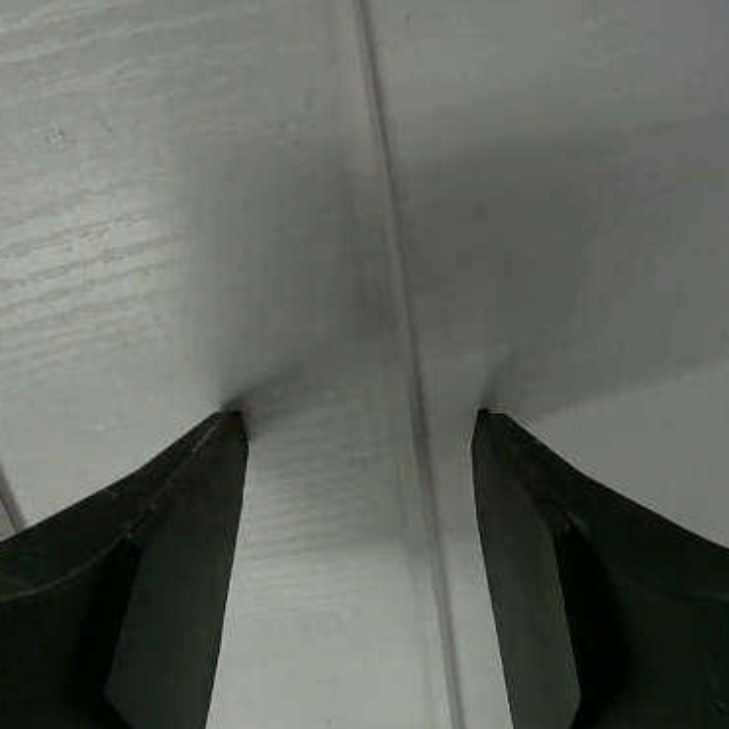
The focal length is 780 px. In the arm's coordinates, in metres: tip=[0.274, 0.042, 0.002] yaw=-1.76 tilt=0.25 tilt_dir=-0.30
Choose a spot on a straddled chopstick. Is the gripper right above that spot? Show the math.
Straddled chopstick: at (406, 326)
Going straight down, the gripper lands at: (355, 427)
Gap right in the picture ≈ 0.010 m
Gap up in the picture ≈ 0.023 m
Picture right, in the arm's axes = (cos(yaw), sin(yaw)) = (cos(-1.76), sin(-1.76)) = (-0.188, -0.982)
Picture up, in the arm's axes = (-sin(yaw), cos(yaw)) = (0.982, -0.188)
Move = gap right × picture right + gap up × picture up = 0.010 × (-0.188, -0.982) + 0.023 × (0.982, -0.188) = (0.021, -0.014) m
Goal = tip + move = (0.274, 0.042) + (0.021, -0.014) = (0.295, 0.028) m
Distance to move = √(0.021² + (-0.014)²) = 0.025 m
Lined up (within 0.02 m)? 0.025 ≥ 0.02, so no
